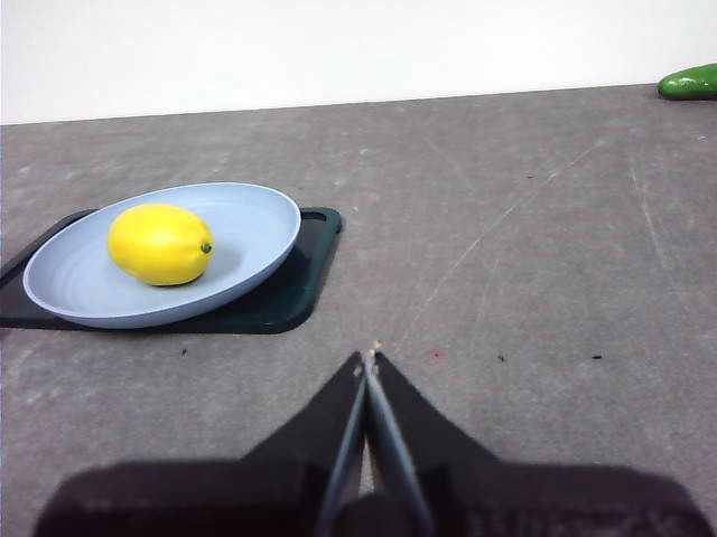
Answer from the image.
From the lens, the surface at (393, 170) is about 54 centimeters away.
The estimated distance from the plate located at (253, 223) to the surface at (456, 408) is 24 centimeters.
Of the surface at (57, 149) and the plate located at (253, 223), nearest the camera position is the plate located at (253, 223).
The real-world distance between the surface at (117, 410) and the surface at (57, 149) is approximately 55 centimeters.
Looking at the surface at (646, 299) and the surface at (322, 195), the camera sits closer to the surface at (646, 299).
In this image, the surface at (84, 19) is behind the surface at (117, 410) by roughly 43 centimeters.
Measured point to point, the surface at (393, 170) and the surface at (322, 195) are 9 centimeters apart.
